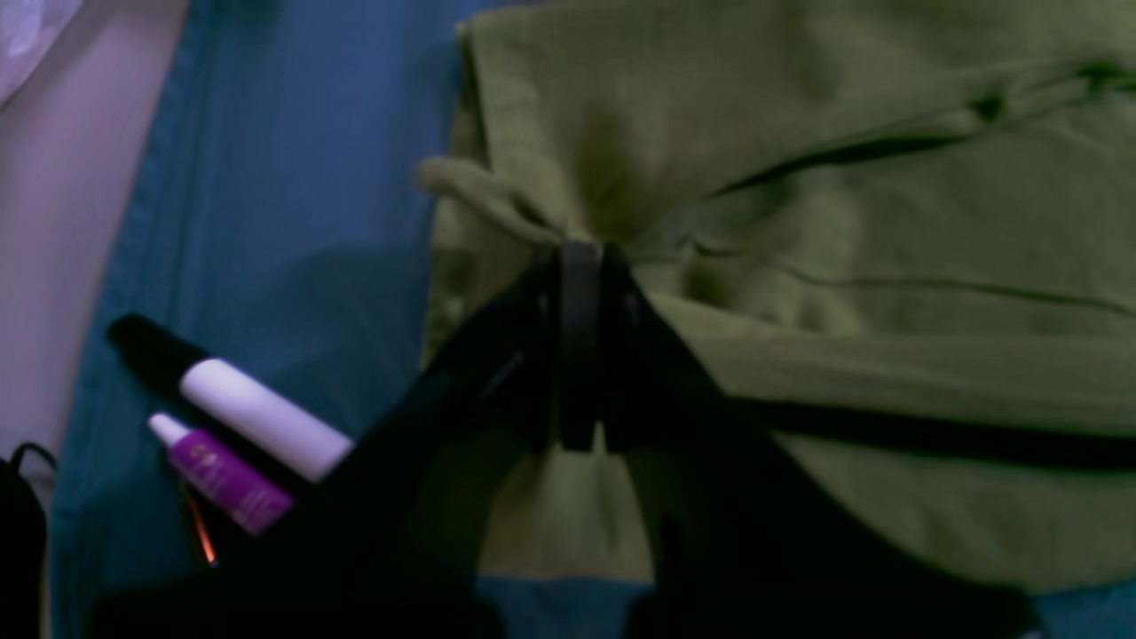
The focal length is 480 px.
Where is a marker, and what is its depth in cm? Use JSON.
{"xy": [240, 403], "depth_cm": 16.4}
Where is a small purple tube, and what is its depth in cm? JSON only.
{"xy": [222, 469], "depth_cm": 16.0}
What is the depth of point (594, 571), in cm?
13.6
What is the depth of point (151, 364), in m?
0.178
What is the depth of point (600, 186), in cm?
15.8
